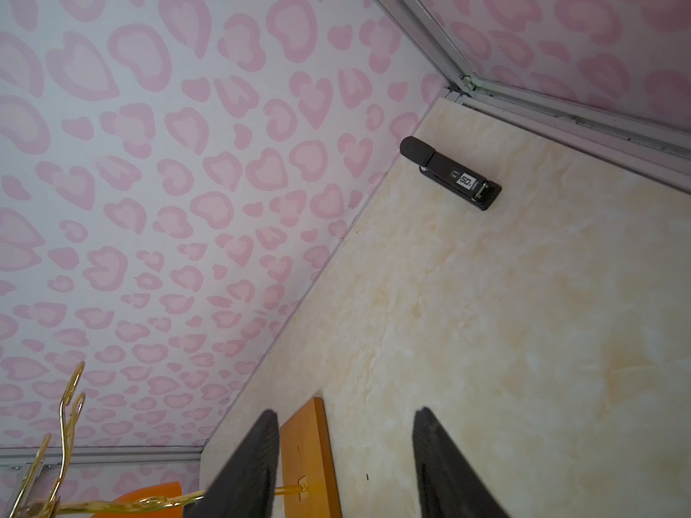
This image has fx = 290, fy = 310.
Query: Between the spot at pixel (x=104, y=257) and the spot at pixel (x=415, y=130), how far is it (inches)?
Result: ~24.1 in
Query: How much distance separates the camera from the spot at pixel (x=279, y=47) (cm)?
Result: ~42.2 cm
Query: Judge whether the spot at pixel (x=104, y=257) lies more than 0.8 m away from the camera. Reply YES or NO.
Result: NO
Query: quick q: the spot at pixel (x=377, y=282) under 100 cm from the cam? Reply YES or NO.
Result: YES
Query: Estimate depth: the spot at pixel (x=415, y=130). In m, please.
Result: ~0.543 m
